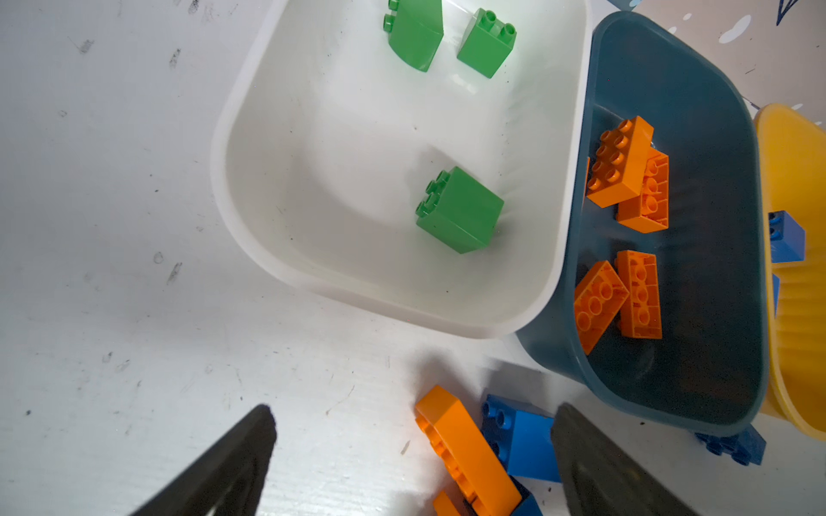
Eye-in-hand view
Lining up the fingers on the white container at [340, 130] means moving them 1.7 inches left and 2.7 inches up.
Projected onto the approach axis, the distance from the fingertips to the teal container at [689, 380] comes to 3.3 inches.
To line the gripper up with the teal container at [689, 380], it needs to move 7.9 inches right.
